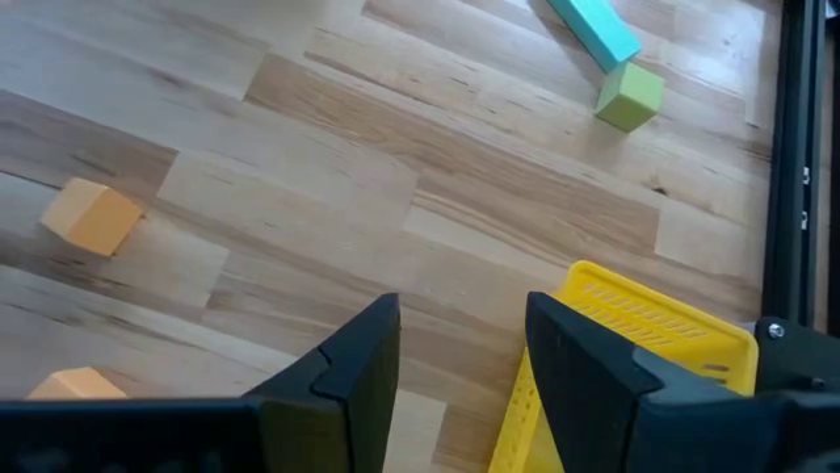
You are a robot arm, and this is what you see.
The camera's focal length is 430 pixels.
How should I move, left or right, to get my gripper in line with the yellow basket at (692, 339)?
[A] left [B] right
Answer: B
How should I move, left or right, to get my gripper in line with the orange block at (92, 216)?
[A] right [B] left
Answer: B
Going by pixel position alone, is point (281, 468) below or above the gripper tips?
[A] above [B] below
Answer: B
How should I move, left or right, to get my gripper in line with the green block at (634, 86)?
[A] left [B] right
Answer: B
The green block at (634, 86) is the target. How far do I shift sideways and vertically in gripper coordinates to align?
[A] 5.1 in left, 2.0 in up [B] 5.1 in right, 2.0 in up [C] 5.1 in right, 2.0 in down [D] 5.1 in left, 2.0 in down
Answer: B
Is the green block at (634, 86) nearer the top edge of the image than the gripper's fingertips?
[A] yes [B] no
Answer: A
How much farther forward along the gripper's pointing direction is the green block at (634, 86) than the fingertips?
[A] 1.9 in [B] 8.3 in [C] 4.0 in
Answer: B
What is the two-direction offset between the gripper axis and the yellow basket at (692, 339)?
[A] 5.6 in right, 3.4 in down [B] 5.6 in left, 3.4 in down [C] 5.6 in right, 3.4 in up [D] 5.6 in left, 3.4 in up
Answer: A
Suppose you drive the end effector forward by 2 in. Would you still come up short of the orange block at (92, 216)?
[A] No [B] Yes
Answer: B
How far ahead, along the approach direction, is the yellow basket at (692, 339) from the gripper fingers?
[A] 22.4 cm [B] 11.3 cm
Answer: B
